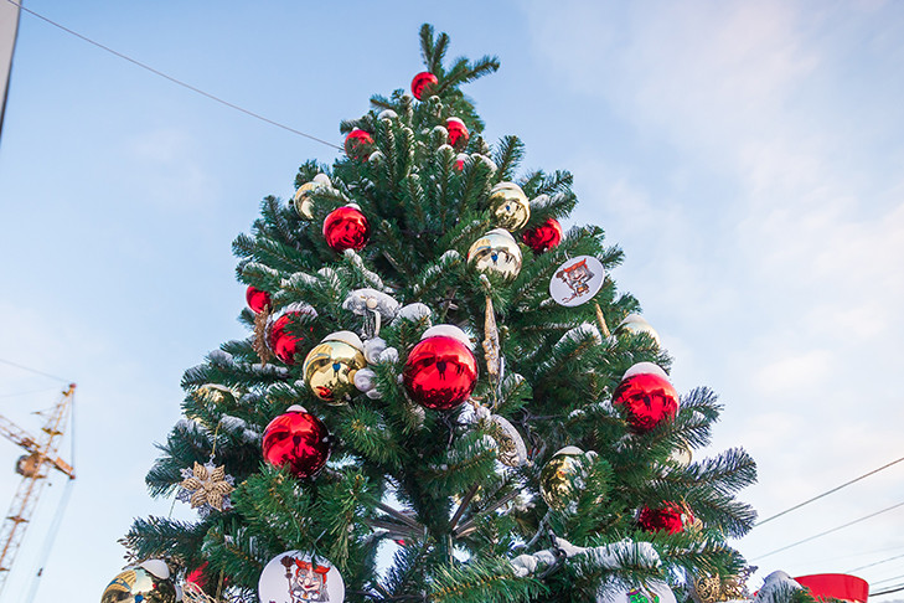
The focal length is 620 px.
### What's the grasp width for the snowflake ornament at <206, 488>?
roughly 0.11 m

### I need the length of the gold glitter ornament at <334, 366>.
roughly 0.14 m

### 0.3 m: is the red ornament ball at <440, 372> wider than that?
no

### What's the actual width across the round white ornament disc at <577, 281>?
roughly 0.14 m

